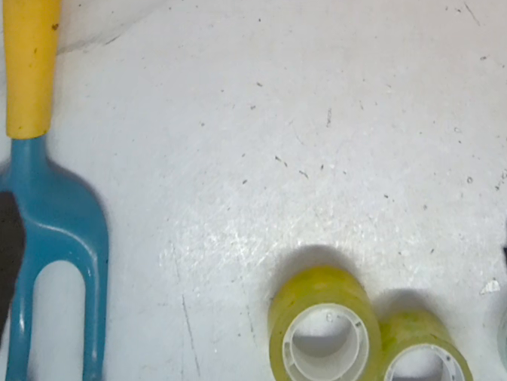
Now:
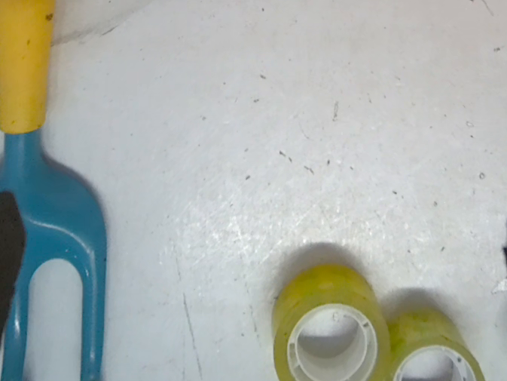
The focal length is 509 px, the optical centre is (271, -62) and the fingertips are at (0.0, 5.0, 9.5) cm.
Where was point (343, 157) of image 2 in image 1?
[336, 162]
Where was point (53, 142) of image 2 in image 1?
[57, 148]
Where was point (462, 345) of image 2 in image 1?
[451, 344]
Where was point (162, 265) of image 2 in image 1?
[162, 267]
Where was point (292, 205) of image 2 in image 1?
[287, 209]
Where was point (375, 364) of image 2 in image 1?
[367, 363]
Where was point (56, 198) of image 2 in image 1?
[59, 201]
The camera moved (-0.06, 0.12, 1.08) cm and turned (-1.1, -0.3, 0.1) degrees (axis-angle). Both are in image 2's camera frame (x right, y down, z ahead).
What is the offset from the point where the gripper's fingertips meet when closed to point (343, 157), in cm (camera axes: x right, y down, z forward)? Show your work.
Same point in image 1: (336, 162)
Lens distortion: small
With the camera's turn undone = (336, 162) rotated by (1.1, 0.3, -0.1) degrees = (339, 150)
Shift in y = 150 - 157 = -7 px, too small to triangulate
Depth by eye: about 22.5 cm
Right of the camera: about 3.2 cm
Down from the camera: about 9.1 cm
Offset = (right, down, depth) - fingertips = (3.2, 9.1, 22.5) - (0.0, 5.0, 9.5) = (3.2, 4.1, 13.0) cm
Would the fingertips close on that exact spot? no
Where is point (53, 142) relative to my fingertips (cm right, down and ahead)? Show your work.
Same point in image 1: (57, 148)
Lens distortion: small
With the camera's turn undone = (57, 148) rotated by (1.1, 0.3, -0.1) degrees = (62, 137)
Shift in x = 62 - 53 = 9 px, too small to triangulate
Depth by eye: about 22.0 cm
Right of the camera: about -9.4 cm
Down from the camera: about 8.3 cm
Offset = (right, down, depth) - fingertips = (-9.4, 8.3, 22.0) - (0.0, 5.0, 9.5) = (-9.4, 3.3, 12.5) cm
Would the fingertips close on that exact spot? no
